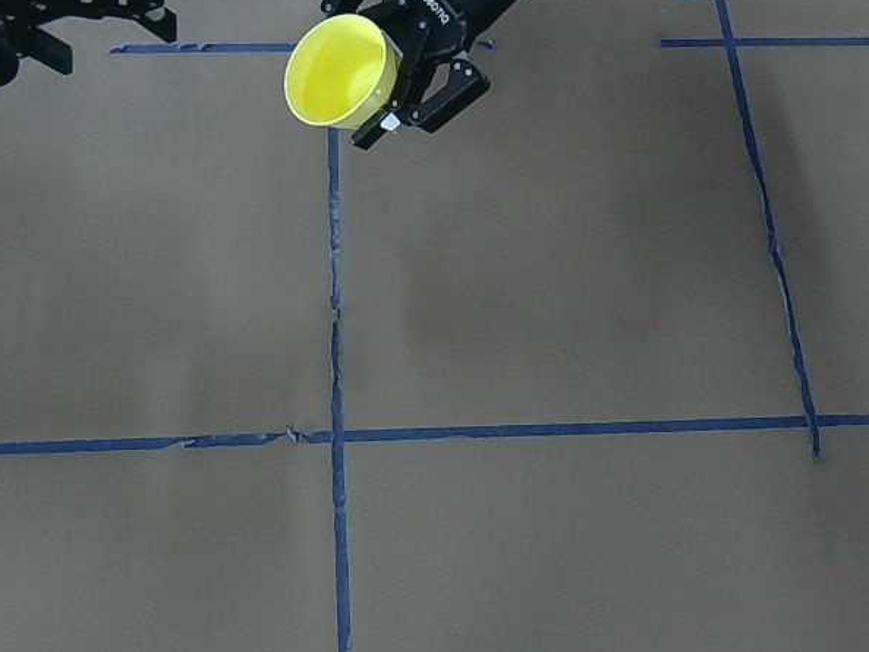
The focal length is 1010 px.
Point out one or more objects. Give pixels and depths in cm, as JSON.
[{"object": "yellow cup", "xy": [334, 57], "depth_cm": 76.3}]
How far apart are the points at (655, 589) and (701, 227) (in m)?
0.334
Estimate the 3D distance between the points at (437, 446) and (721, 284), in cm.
30.0
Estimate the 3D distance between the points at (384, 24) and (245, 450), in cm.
35.4
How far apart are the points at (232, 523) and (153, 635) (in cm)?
10.1
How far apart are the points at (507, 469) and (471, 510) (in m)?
0.045
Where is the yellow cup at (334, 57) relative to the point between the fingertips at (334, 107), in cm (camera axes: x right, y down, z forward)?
-0.1, -3.9, 0.9
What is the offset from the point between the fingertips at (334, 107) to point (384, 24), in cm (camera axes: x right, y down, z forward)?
3.8, -5.6, -2.3
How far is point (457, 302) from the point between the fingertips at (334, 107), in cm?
22.1
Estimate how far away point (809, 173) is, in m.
0.964
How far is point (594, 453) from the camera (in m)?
0.841
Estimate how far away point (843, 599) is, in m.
0.795
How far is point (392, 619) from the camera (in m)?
0.777
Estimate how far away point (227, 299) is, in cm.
87.9
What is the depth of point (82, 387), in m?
0.843
